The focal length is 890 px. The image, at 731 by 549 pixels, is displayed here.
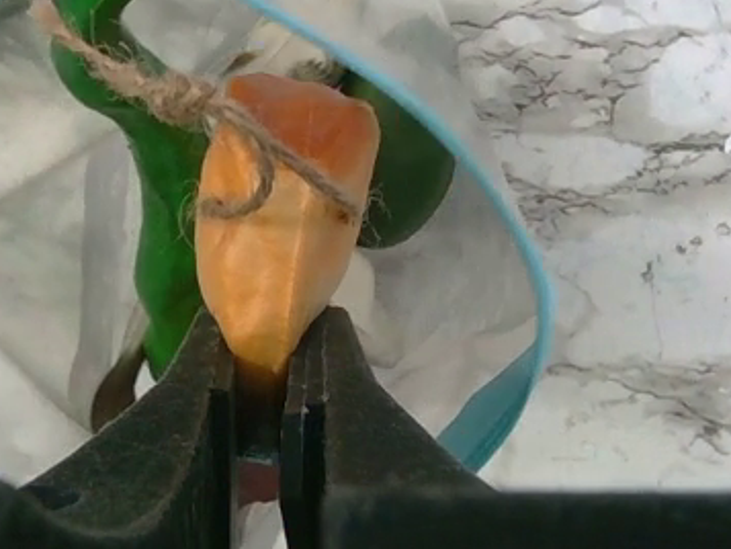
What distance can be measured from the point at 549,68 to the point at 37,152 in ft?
0.942

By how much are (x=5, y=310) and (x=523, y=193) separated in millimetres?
304

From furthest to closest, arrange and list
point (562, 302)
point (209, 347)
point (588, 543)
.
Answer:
point (562, 302)
point (209, 347)
point (588, 543)

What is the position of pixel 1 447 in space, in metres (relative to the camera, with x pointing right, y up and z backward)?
(-0.214, -0.101, -0.516)

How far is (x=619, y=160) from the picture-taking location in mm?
398

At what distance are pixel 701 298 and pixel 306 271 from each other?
310 millimetres

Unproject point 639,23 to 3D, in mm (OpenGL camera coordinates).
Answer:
(121, 112, -392)

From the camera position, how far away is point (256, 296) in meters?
0.121

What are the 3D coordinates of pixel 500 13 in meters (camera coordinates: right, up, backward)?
(0.063, 0.122, -0.411)

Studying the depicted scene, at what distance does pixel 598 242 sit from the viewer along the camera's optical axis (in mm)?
403

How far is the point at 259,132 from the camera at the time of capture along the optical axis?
119 mm

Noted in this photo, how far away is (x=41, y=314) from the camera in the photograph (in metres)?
0.500

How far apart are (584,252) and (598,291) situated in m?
0.018

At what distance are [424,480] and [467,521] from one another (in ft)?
0.148

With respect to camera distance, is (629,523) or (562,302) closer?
(629,523)

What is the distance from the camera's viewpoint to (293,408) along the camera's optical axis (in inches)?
3.91

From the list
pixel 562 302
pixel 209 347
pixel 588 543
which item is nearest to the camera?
pixel 588 543

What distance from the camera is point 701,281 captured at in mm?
391

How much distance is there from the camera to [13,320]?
507mm

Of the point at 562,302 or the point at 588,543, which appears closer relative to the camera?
the point at 588,543

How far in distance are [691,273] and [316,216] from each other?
1.010 feet

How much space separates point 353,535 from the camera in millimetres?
34
